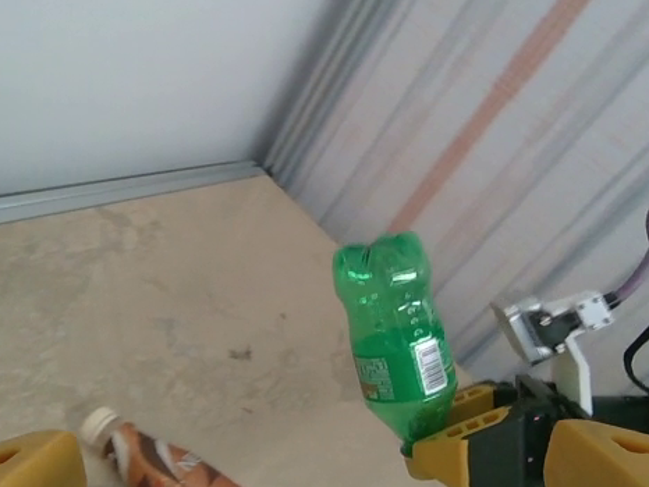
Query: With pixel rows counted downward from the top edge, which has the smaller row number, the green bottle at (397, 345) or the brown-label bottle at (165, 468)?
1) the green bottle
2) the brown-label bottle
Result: 1)
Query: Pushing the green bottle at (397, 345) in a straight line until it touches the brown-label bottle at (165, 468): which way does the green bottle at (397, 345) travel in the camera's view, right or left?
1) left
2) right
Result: 1)
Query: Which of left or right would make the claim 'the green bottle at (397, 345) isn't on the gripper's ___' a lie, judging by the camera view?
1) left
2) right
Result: 2)
